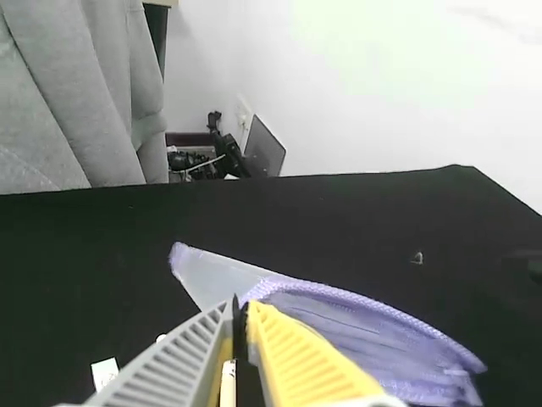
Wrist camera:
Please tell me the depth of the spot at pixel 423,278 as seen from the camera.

From the viewpoint of this photo, the spot at pixel 423,278 is 41.1 cm away.

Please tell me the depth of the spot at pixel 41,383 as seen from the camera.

From the viewpoint of this photo, the spot at pixel 41,383 is 26.3 cm away.

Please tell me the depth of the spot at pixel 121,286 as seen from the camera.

From the viewpoint of this photo, the spot at pixel 121,286 is 32.9 cm away.

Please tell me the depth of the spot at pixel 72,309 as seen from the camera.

From the viewpoint of this photo, the spot at pixel 72,309 is 30.5 cm away.

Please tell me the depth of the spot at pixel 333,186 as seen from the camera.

From the viewpoint of this photo, the spot at pixel 333,186 is 49.0 cm away.

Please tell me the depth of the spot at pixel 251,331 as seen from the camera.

From the viewpoint of this photo, the spot at pixel 251,331 is 11.4 cm away.

